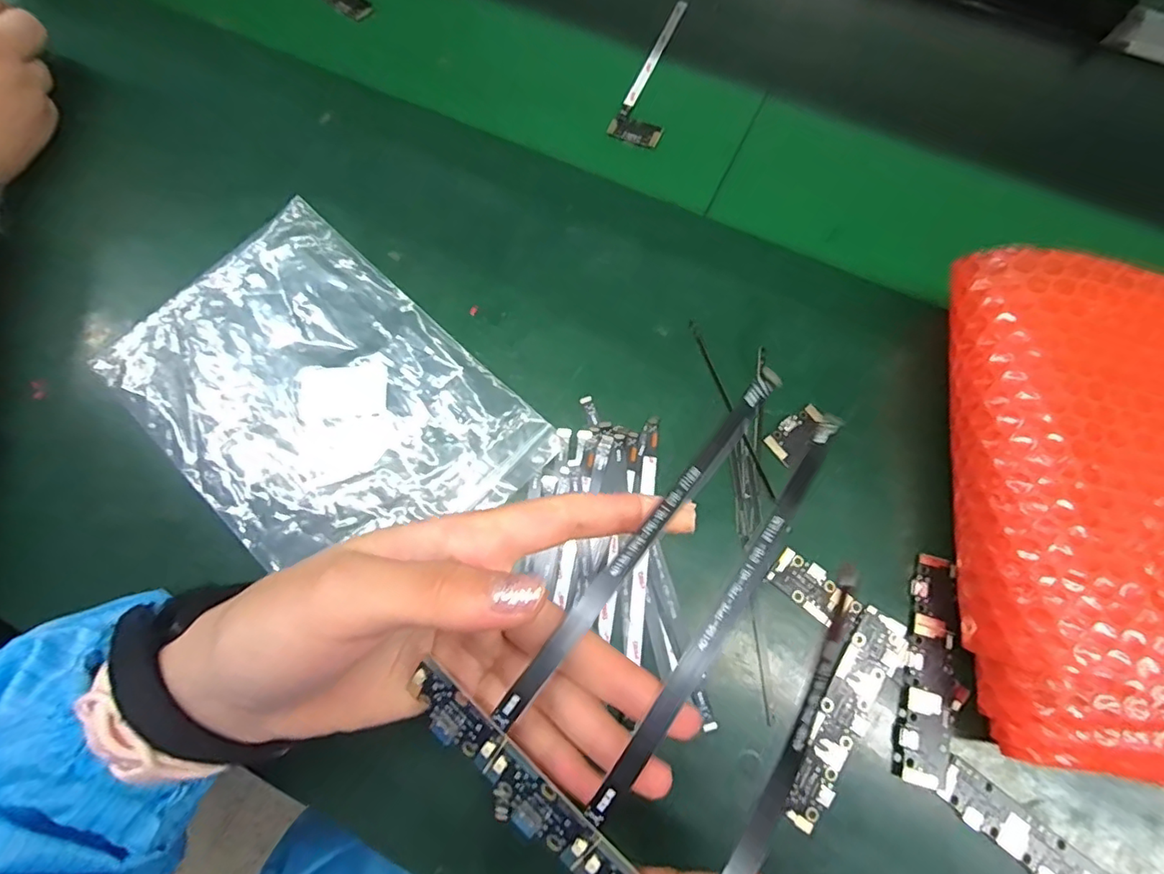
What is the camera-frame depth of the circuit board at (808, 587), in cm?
29.1
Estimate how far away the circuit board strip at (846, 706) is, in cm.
27.1
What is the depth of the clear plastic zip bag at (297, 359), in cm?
32.3
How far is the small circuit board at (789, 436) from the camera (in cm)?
31.5
